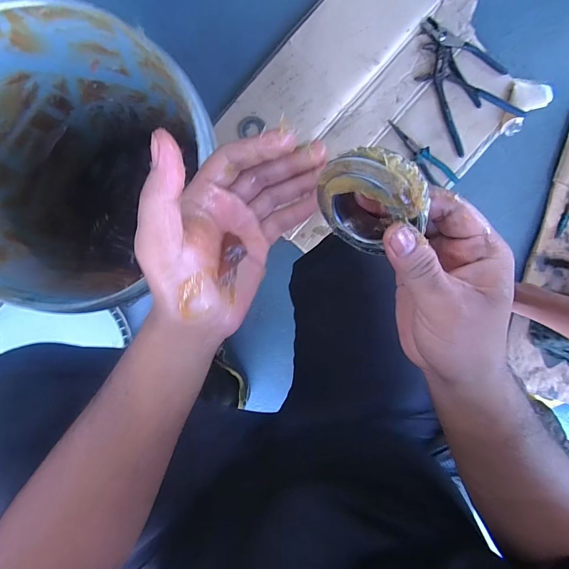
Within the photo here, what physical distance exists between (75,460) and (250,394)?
1.723 ft

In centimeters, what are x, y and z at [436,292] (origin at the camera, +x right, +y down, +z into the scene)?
(8.4, 0.4, 18.7)

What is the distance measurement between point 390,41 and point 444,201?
2.288ft

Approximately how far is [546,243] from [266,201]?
2.531 ft

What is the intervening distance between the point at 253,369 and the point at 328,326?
33.2 cm

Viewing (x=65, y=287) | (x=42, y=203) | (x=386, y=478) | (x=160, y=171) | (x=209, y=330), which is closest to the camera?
(x=160, y=171)

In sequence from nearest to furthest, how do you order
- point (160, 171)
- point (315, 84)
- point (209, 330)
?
point (160, 171) → point (209, 330) → point (315, 84)

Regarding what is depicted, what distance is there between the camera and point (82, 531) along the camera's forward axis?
8.80 inches

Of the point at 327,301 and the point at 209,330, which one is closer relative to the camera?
the point at 209,330

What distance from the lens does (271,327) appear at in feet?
2.465

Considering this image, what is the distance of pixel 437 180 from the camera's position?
2.399 feet

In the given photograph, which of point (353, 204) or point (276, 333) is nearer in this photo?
point (353, 204)

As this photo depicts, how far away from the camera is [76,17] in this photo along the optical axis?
0.345 m

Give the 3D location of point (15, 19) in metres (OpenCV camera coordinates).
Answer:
(-0.277, -0.273, 0.346)

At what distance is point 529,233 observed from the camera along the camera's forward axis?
2.445 feet

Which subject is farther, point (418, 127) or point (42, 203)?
point (418, 127)

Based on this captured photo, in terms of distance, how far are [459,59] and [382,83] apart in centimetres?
18.5

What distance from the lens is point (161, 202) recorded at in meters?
0.178

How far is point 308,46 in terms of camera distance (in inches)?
27.18

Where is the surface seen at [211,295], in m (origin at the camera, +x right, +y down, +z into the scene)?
(-0.045, 0.007, 0.204)

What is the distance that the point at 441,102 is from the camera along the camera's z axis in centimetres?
71.7

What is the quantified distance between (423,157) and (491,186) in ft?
0.528

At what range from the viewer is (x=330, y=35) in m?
0.698
